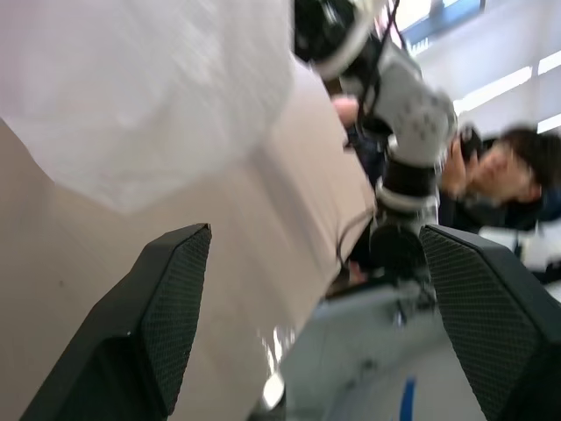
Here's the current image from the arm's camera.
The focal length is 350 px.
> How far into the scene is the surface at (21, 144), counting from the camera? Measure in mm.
170 millimetres
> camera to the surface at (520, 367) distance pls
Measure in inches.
2.4 inches
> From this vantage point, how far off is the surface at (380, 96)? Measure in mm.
309 millimetres
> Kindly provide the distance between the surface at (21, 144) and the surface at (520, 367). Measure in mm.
213 millimetres
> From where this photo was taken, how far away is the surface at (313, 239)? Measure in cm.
42.8 centimetres
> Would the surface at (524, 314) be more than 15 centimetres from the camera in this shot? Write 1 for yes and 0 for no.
0
